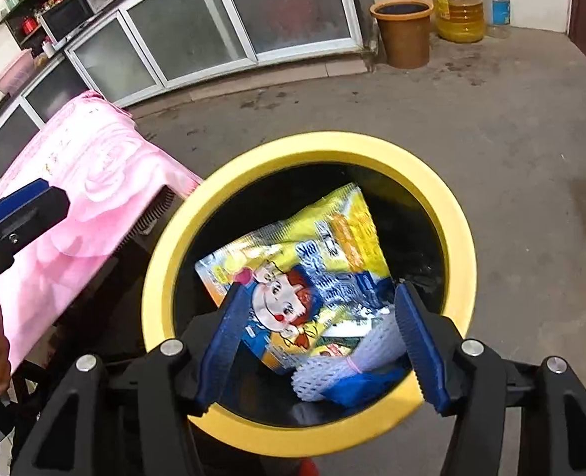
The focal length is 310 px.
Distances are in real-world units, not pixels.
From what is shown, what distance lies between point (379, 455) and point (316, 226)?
524 millimetres

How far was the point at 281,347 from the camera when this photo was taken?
1.065ft

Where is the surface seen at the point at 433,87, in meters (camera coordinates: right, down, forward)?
(0.532, -0.569, 0.982)

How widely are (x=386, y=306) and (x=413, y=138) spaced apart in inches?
29.14

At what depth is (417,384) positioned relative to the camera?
15.4 centimetres

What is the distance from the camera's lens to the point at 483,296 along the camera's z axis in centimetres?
58.1

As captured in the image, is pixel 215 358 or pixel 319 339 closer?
pixel 215 358

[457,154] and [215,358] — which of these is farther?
[457,154]

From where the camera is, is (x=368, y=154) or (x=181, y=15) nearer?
(x=368, y=154)

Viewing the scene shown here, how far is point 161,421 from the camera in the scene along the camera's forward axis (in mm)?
54

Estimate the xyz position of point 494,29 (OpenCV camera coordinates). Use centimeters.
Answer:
(101.3, -105.4, 104.3)

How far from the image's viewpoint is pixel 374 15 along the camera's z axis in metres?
0.946

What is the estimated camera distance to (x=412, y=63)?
1.075 meters

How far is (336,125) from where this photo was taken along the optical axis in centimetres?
103.3

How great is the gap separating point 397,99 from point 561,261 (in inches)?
31.49

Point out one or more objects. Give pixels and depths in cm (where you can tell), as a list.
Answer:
- yellow-rimmed black trash bin (323, 144): 27.9 cm
- pink rose cloth (88, 174): 30.8 cm
- blue glove (363, 384): 28.9 cm
- white foam net (343, 367)

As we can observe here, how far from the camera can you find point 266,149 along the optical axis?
11.89 inches

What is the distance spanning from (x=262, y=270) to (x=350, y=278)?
9.0 cm
